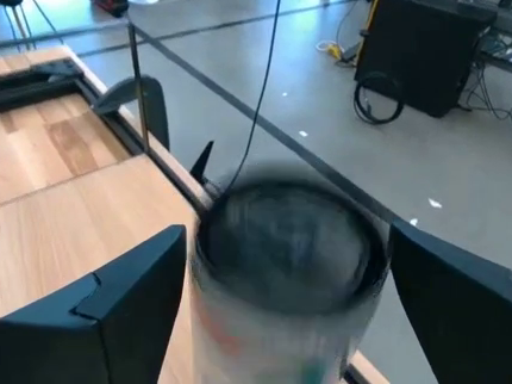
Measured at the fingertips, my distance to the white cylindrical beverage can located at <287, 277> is 2 centimetres.
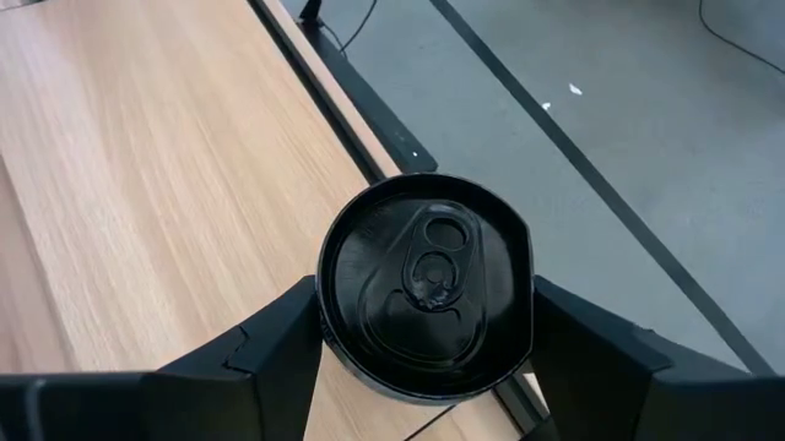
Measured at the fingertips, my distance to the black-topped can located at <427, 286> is 2 centimetres.
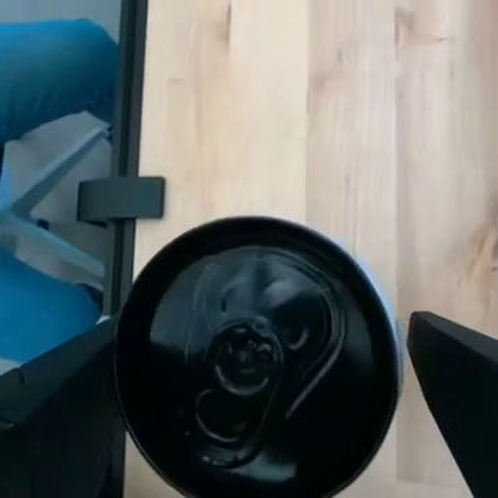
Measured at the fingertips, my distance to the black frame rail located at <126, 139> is 21 centimetres.
